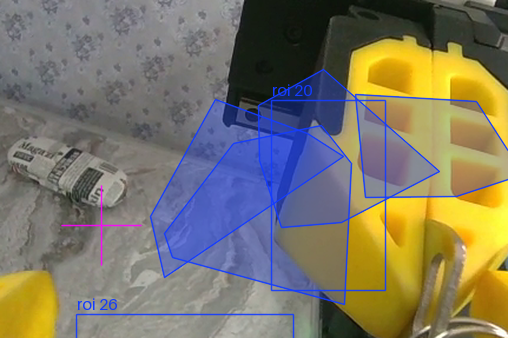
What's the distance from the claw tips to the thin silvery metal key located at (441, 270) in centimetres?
approx. 3.6 centimetres
